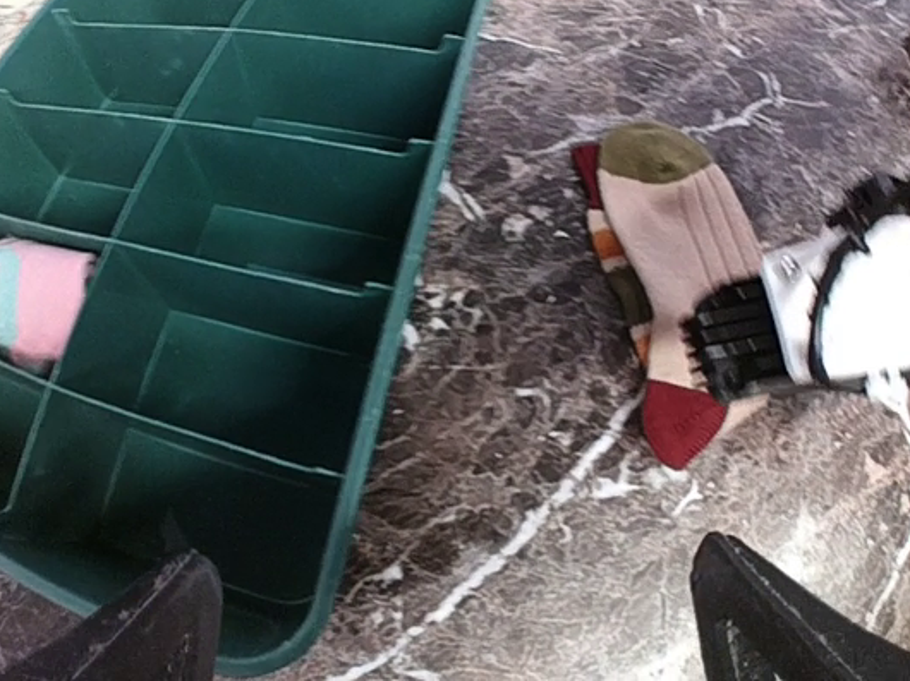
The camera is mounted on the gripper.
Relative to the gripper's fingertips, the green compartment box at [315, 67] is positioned 6.5 cm to the left, 6.8 cm up and 21.9 cm forward.
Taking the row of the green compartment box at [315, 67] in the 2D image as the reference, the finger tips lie below it.
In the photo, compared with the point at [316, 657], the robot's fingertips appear higher.
